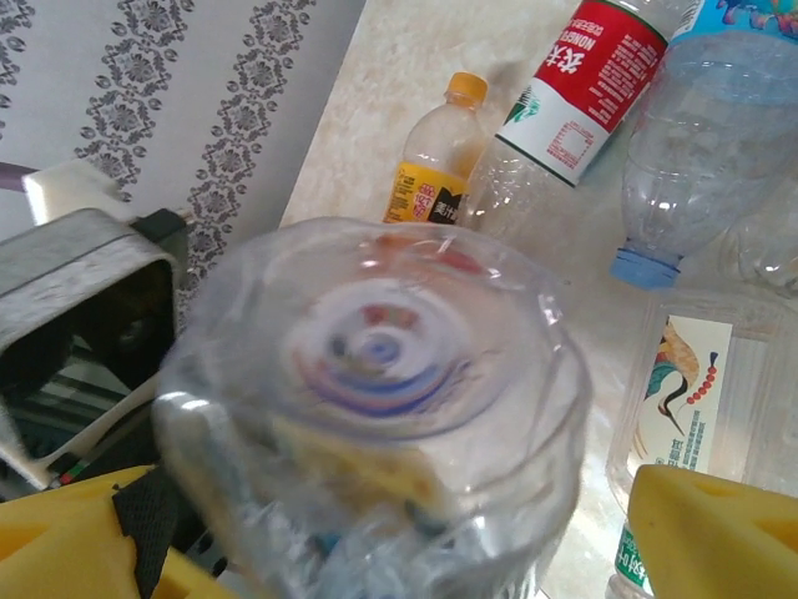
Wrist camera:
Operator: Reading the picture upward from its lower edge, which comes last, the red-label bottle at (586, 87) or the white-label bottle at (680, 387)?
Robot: The red-label bottle
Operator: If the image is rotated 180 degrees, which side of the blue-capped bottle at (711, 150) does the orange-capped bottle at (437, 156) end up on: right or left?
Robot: Right
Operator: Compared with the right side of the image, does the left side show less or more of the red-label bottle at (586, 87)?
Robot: Less
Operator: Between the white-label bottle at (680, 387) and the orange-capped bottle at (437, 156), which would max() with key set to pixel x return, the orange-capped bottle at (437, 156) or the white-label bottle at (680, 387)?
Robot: The white-label bottle
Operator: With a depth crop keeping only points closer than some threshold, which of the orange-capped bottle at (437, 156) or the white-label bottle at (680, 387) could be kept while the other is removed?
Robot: The white-label bottle
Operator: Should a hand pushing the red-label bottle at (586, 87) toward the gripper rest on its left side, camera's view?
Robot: No
